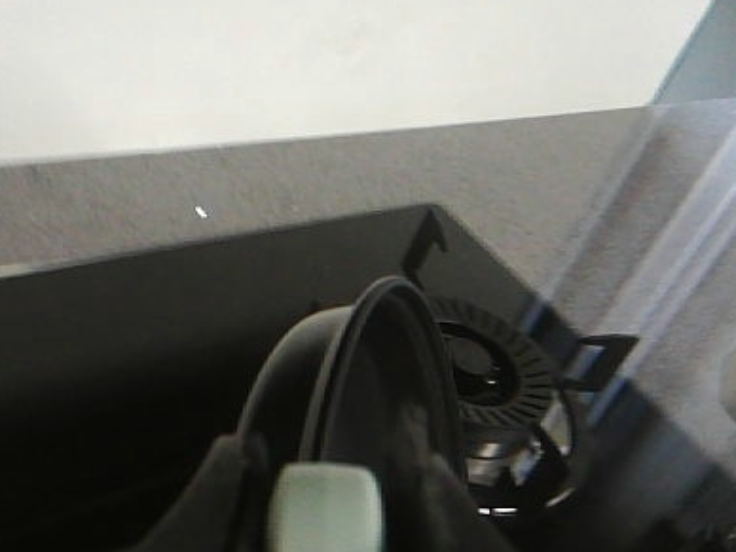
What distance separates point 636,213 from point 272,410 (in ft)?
2.567

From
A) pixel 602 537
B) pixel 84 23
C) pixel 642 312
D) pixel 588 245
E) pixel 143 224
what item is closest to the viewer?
pixel 602 537

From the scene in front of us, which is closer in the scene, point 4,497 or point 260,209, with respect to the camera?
point 4,497

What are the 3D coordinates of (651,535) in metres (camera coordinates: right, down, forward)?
(0.162, 0.149, 0.536)

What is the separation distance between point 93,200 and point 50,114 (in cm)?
5.9

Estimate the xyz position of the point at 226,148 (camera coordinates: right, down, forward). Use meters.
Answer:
(-0.108, -0.097, 0.709)

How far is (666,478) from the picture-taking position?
58.5 centimetres

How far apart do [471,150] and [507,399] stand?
0.374 metres

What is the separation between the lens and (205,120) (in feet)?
2.222

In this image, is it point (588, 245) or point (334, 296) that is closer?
point (334, 296)

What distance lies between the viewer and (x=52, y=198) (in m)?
0.581

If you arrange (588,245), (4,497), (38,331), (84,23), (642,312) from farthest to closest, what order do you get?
1. (588,245)
2. (642,312)
3. (84,23)
4. (38,331)
5. (4,497)

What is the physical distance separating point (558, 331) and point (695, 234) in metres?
0.290

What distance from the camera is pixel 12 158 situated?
0.593m

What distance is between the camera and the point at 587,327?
0.705 m

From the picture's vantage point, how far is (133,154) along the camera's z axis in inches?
25.79

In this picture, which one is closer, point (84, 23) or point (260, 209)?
point (84, 23)

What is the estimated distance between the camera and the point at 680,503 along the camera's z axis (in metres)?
0.569

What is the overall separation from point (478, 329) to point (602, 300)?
0.646 ft

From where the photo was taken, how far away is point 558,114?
1.010 m

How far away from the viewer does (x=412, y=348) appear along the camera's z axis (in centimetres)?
22.6

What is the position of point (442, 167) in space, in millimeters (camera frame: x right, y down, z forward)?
(65, -94, 819)

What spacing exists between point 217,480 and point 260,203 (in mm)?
567
